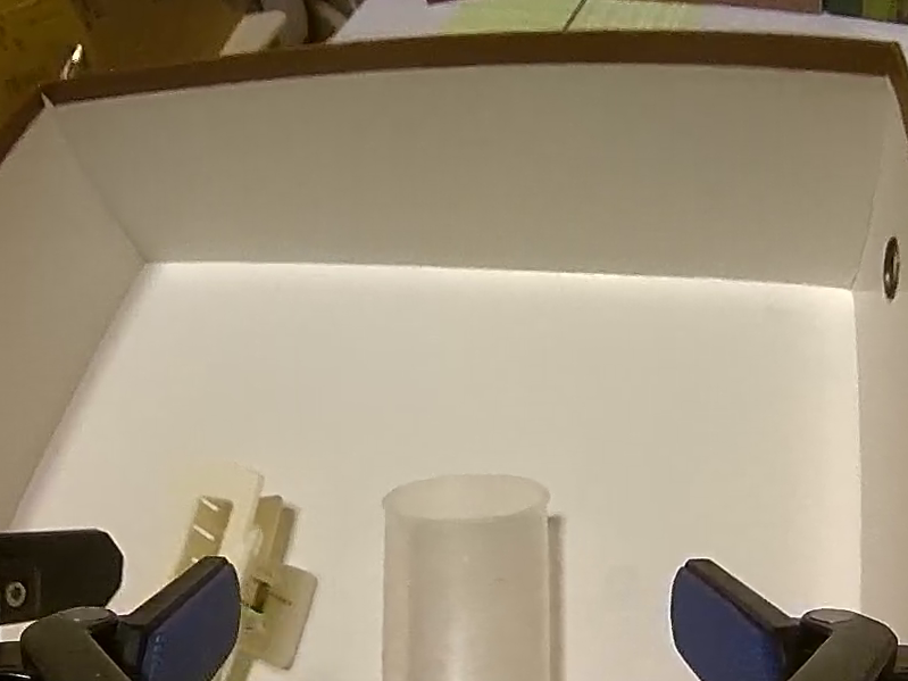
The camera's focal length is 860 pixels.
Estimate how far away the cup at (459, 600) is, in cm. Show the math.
Physical size ≈ 5.5 cm
Edges: (383, 600), (558, 600)
Size in pixels = 558 − 383 = 175 px
Depth = focal length × physical size ÷ size in pixels = 860 × 5.5 ÷ 175 = 27.0 cm
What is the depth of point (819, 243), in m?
0.30
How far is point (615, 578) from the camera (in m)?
0.27
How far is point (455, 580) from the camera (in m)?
0.26
